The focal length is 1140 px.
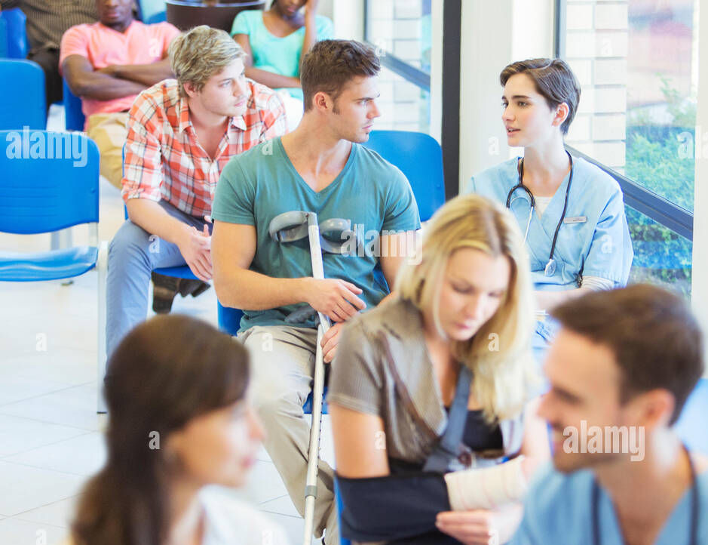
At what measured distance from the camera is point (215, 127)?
12.6ft

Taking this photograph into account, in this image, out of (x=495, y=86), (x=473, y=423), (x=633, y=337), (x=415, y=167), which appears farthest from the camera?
(x=495, y=86)

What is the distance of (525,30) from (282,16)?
91.4 inches

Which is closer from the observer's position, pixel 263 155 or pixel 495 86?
pixel 263 155

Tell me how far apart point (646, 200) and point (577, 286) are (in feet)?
2.67

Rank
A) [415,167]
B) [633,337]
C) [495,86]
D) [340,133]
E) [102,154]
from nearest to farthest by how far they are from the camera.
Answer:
[633,337], [340,133], [415,167], [495,86], [102,154]

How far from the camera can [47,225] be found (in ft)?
14.1

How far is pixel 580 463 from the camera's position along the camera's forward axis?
1.21 metres

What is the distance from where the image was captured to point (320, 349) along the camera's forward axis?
281cm

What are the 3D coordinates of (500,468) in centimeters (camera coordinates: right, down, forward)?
(23, 30, 176)

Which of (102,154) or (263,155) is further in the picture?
(102,154)

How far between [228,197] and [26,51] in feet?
15.0

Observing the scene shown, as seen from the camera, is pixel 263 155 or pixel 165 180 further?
pixel 165 180

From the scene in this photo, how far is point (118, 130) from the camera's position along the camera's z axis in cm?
581

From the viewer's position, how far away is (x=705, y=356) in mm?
1205

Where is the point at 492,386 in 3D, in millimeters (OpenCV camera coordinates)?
(220, 180, 1791)

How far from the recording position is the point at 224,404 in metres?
1.13

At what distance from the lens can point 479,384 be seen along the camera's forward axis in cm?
179

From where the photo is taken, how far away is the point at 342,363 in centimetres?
181

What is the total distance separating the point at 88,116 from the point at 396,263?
3470 millimetres

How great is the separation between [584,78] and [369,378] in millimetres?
2741

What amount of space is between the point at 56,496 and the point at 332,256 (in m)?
1.10

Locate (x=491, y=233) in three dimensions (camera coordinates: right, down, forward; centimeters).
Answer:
(21, -6, 170)
